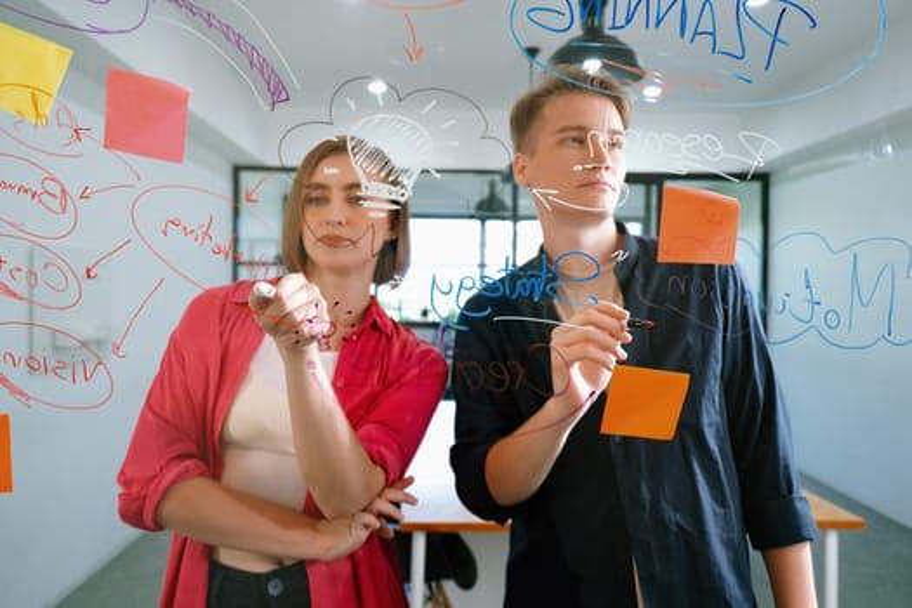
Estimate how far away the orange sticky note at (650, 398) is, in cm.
56.2
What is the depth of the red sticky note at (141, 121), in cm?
51.9
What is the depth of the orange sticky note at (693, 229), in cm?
55.6
